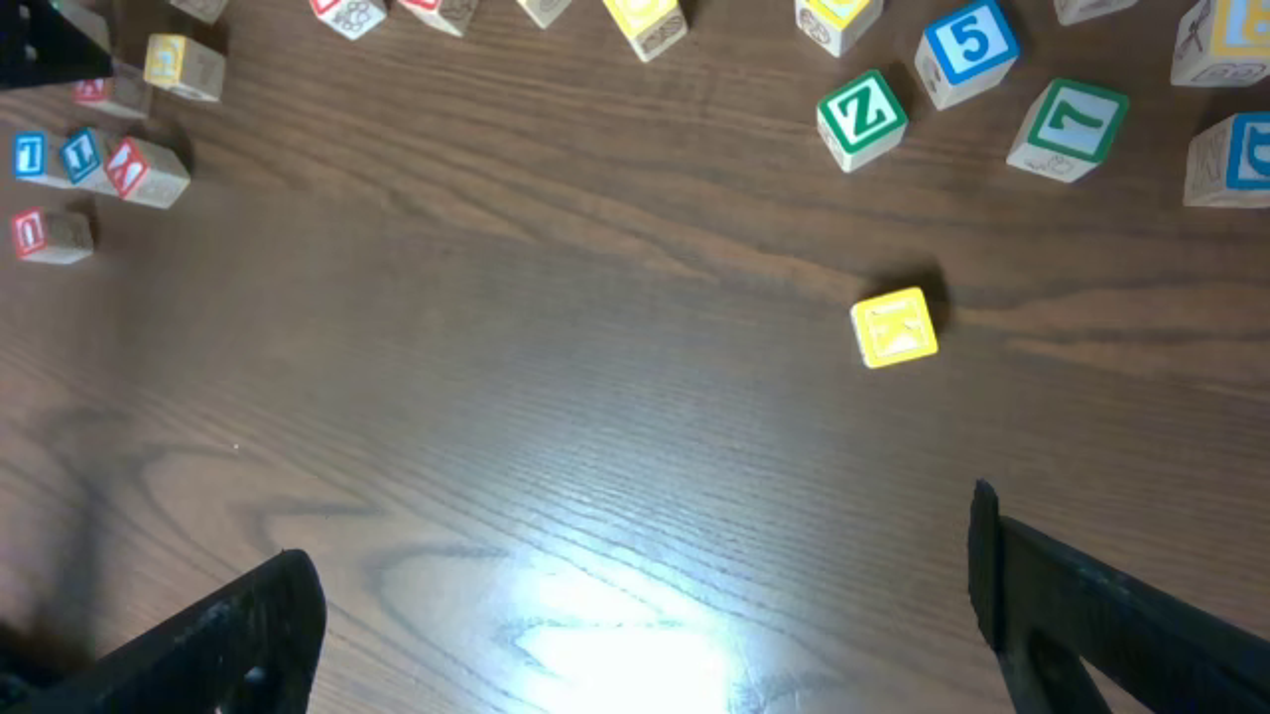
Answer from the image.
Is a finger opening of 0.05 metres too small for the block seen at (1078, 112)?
No
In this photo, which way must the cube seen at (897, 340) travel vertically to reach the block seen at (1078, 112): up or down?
up
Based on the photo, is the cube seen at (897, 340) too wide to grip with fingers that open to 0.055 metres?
No
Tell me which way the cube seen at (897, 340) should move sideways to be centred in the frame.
left
